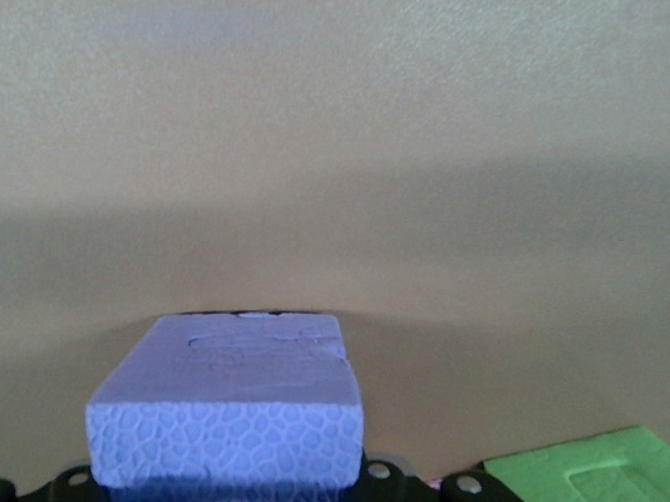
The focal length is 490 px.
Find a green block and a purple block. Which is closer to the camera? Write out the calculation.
Green block: pixel (604, 488), depth ~ 15.6 cm
Purple block: pixel (221, 398), depth ~ 10.1 cm
Depths: 10.1 < 15.6
Answer: purple block
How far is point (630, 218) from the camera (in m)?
0.158
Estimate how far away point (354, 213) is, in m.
0.157
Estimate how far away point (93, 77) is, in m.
0.148
